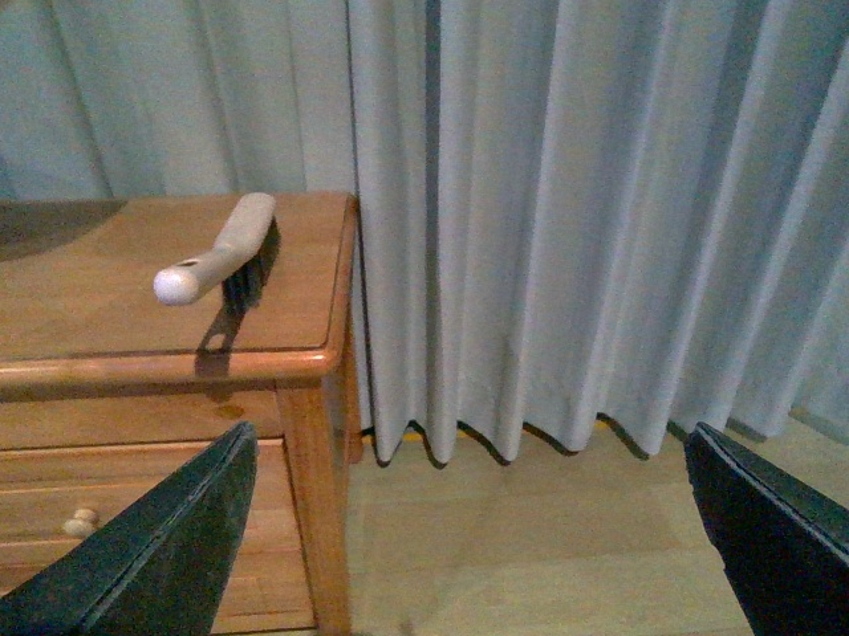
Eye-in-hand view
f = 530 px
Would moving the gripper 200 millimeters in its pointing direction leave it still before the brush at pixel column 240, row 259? yes
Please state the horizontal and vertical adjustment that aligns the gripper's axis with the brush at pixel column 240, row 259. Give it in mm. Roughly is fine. You'd move 151 millimeters to the left and 90 millimeters down.
